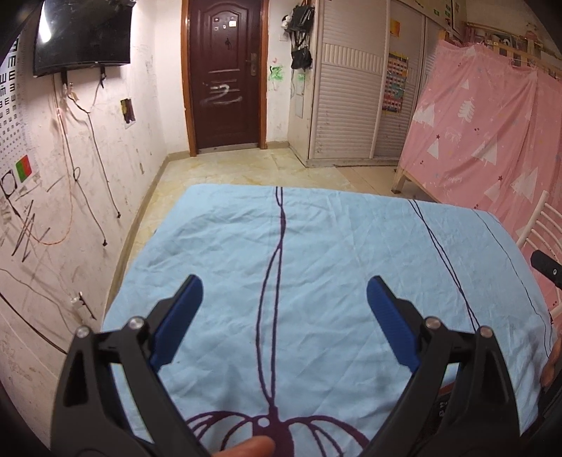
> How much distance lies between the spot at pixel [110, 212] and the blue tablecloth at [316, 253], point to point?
approximately 125.6 cm
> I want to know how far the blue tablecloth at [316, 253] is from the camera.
approximately 21.1 cm
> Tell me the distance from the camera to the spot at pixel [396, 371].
approximately 11.7 cm
